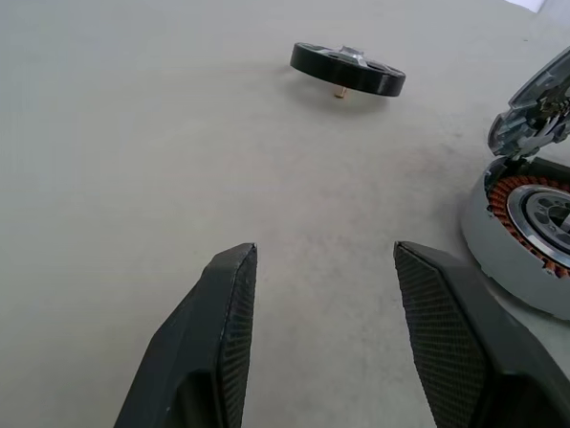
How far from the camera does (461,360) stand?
0.065 m

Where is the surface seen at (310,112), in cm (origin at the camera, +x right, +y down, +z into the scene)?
(1.7, -7.0, 25.9)

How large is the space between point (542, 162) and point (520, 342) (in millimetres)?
184

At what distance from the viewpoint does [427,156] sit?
0.796 feet

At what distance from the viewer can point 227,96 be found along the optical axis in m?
0.257

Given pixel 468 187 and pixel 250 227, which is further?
pixel 468 187

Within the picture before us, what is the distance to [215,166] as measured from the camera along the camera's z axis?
201mm

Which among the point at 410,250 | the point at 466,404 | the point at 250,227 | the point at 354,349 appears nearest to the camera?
the point at 466,404

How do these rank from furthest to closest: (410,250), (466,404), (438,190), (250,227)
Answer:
(438,190) > (250,227) > (410,250) > (466,404)

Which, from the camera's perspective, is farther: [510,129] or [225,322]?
[510,129]

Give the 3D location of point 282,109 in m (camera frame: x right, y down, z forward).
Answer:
(-0.002, -0.071, 0.256)

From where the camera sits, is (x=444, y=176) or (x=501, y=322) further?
(x=444, y=176)

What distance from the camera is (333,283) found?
0.159m

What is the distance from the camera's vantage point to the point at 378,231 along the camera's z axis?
0.611 ft

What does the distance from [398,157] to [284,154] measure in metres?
0.073

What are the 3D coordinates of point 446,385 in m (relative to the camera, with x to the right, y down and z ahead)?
(0.031, 0.033, 0.071)

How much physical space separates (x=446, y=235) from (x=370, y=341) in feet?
0.270

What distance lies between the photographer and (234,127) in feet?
0.758

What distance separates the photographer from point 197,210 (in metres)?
0.176

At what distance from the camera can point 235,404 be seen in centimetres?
6.9

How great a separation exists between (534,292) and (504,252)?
0.068 ft

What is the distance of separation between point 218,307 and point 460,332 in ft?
0.141

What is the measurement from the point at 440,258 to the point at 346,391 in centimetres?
6.7
